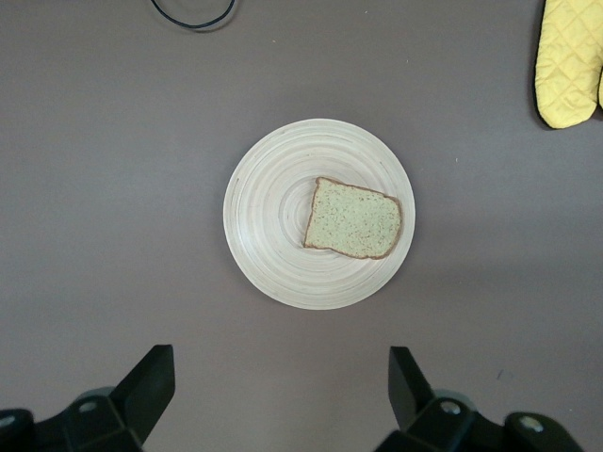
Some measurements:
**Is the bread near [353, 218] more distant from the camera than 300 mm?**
yes

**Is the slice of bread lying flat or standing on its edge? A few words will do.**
Lying flat

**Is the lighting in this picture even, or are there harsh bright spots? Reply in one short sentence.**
The lighting is soft and fairly even, with no harsh bright spots.

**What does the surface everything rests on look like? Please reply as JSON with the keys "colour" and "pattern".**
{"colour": "grey", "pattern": "plain"}

